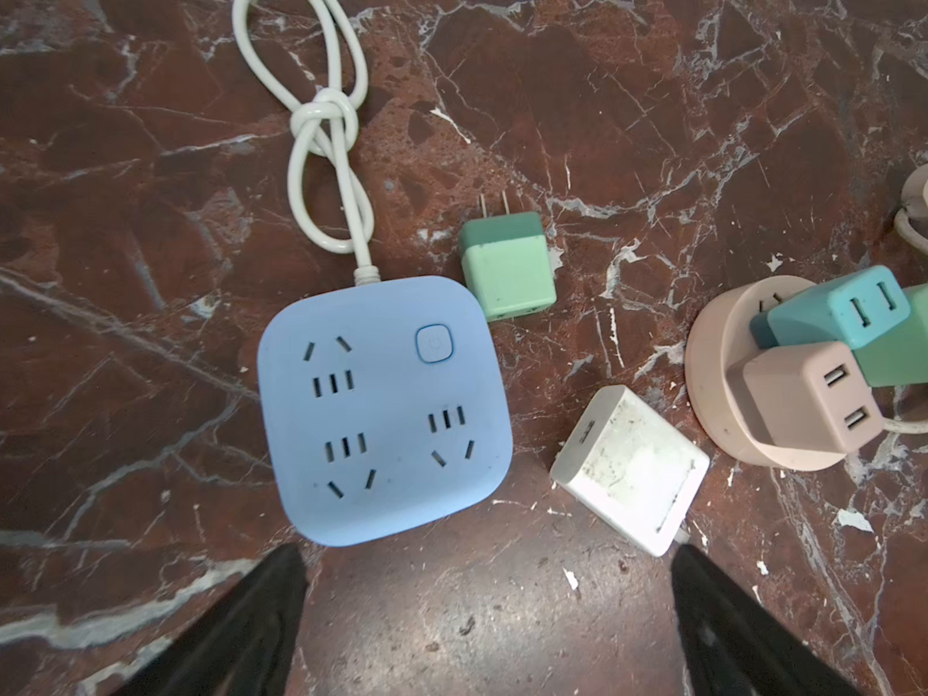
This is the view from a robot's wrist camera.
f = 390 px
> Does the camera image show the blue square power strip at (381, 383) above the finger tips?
yes
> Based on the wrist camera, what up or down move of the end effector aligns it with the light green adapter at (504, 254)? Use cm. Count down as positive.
-4.0
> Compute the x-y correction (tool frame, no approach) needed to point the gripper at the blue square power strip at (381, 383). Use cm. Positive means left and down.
(4.5, -0.1)
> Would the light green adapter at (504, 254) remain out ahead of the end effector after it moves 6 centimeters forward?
yes
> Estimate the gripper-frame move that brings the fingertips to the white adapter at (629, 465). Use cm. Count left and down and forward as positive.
(-6.6, 4.1, 7.9)
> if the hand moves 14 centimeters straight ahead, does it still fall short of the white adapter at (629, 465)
no
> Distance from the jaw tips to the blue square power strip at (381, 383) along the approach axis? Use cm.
8.1
